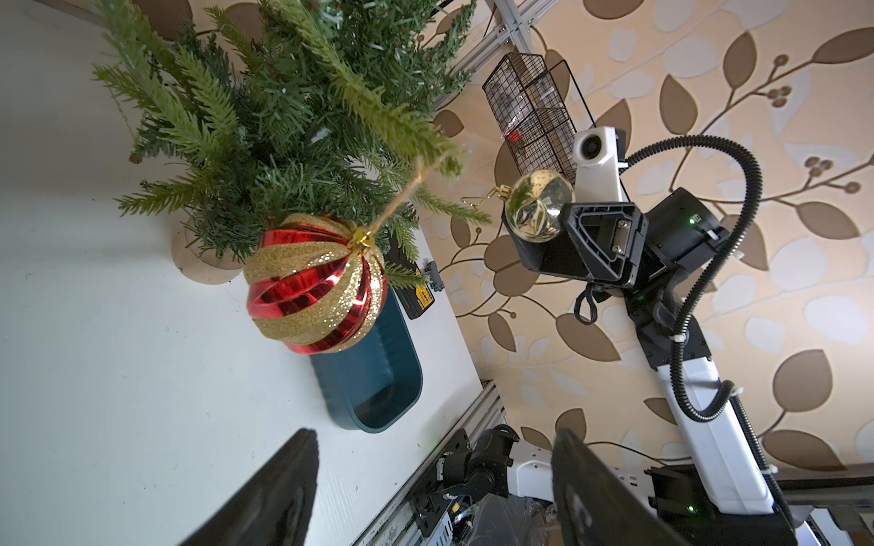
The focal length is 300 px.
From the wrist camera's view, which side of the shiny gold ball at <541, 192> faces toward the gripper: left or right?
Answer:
left
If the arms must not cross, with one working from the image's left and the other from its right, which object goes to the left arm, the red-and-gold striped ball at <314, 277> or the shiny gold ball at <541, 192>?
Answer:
the red-and-gold striped ball
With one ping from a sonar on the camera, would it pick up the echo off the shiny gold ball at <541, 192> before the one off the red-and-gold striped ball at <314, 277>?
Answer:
no
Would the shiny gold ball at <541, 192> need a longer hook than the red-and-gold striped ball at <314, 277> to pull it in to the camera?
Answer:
yes
